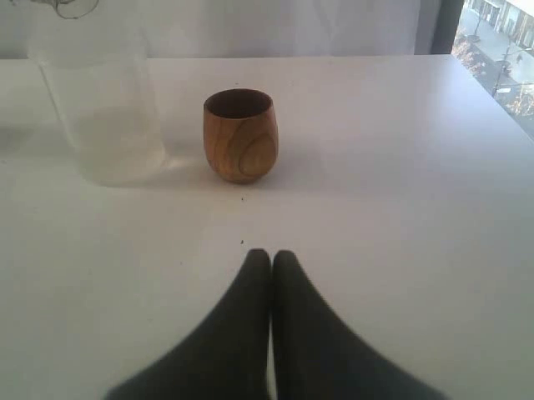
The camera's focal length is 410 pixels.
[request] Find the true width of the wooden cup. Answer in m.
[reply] 0.078 m.
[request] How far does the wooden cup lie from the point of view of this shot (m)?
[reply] 0.402 m.
